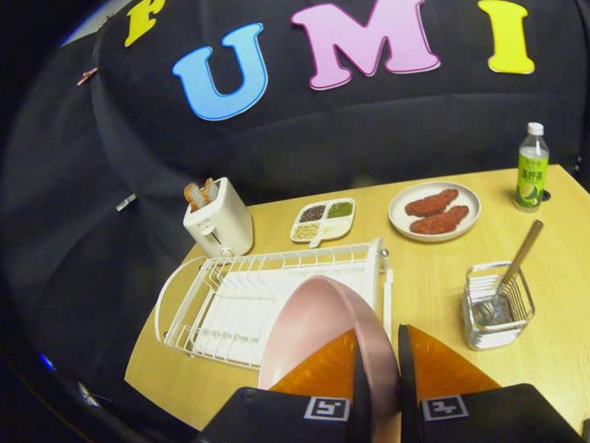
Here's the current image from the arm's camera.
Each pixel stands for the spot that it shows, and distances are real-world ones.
<question>How far is the spot at pixel (476,120) located from the spot at pixel (345,31)?</question>
<answer>458 millimetres.</answer>
<question>Tell me the distance between the spot at pixel (575,230) and the spot at pixel (537,365).</question>
<answer>327 millimetres.</answer>
<question>camera to the spot at pixel (454,273) distance pls</question>
<answer>374 millimetres.</answer>
<question>Between the spot at pixel (575,230) and the spot at pixel (537,365), which is at greater depth?</question>
<answer>The spot at pixel (575,230).</answer>
<question>Which sits in front relative to the camera, the spot at pixel (270,116) or the spot at pixel (345,31)?</question>
<answer>The spot at pixel (345,31).</answer>
